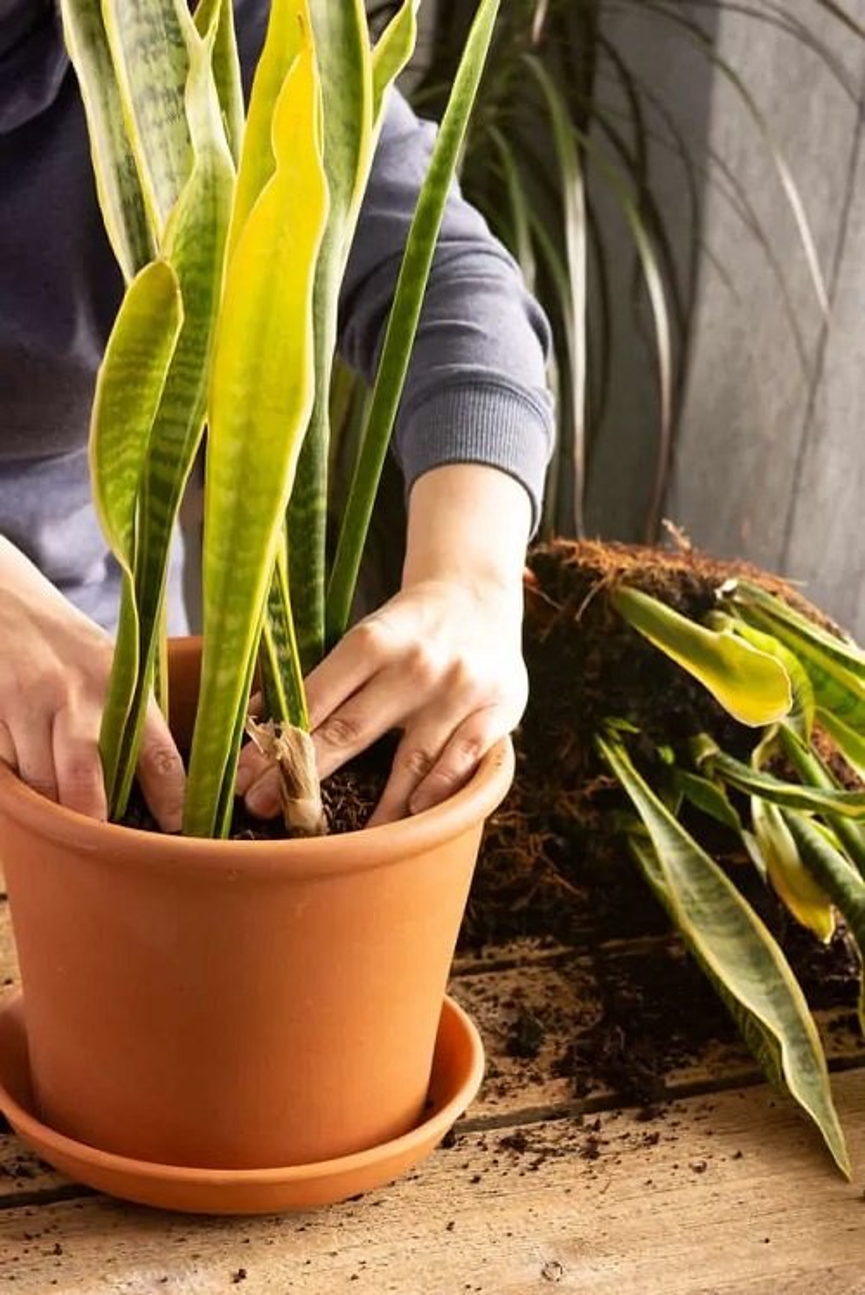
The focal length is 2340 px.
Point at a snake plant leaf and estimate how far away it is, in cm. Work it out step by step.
Pixel: (253, 429)
Edges: (205, 830), (308, 35)
Apparent span = sqrt((308 - 205)^2 + (830 - 35)^2) = 802 px
Physical span ≈ 42.0 cm
Distance from the camera = focal length * physical span / apparent span = 2340 * 42.0 / 802 = 122.5 cm
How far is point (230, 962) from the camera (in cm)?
132.2
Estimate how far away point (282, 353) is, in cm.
120.8
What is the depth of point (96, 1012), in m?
1.360
